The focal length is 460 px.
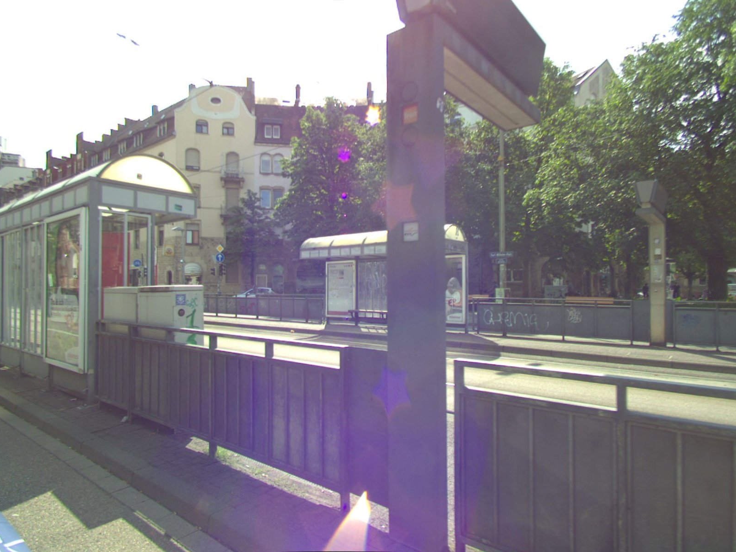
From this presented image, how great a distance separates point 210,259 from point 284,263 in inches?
277

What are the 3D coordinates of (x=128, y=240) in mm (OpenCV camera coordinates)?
(-2945, -420, 5470)

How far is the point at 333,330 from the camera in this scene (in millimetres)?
13406

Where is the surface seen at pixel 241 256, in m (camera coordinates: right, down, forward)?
(-11.14, -1.67, 39.57)

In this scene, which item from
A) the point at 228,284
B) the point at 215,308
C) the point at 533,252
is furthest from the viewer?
the point at 228,284

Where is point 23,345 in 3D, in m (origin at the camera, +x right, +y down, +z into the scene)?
(-5.13, 1.00, 6.53)

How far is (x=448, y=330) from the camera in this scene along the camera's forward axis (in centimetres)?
1360

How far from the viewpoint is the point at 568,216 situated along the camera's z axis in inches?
976

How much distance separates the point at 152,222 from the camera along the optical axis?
679 cm

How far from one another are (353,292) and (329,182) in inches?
550

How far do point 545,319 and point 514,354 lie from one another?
2175 millimetres

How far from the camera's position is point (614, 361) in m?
8.89

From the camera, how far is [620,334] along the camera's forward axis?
10.5m

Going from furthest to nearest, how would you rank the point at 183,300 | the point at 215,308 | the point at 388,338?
1. the point at 215,308
2. the point at 388,338
3. the point at 183,300

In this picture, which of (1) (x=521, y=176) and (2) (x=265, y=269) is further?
(2) (x=265, y=269)

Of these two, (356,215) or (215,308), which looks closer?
(215,308)

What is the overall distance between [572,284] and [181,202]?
38114 mm

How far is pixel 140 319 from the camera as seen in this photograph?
4430mm

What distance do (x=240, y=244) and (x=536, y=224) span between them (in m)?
24.7

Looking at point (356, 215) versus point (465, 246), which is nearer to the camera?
point (465, 246)

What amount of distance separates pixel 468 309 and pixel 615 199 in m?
8.32

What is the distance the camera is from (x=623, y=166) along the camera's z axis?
18.7 m

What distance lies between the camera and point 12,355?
6861 millimetres
